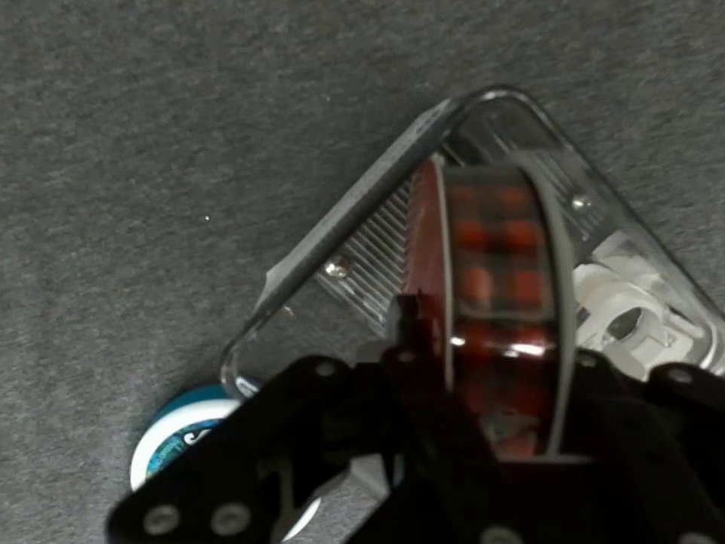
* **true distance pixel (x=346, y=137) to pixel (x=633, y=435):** 0.138 meters
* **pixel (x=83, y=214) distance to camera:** 0.201 meters
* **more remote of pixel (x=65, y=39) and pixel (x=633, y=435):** Pixel (x=65, y=39)
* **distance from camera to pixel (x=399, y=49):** 0.188 meters
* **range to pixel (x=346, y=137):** 0.197 meters
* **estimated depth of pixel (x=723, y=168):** 0.206 meters
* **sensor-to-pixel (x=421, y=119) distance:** 0.194 meters
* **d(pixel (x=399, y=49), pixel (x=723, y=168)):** 0.128 meters
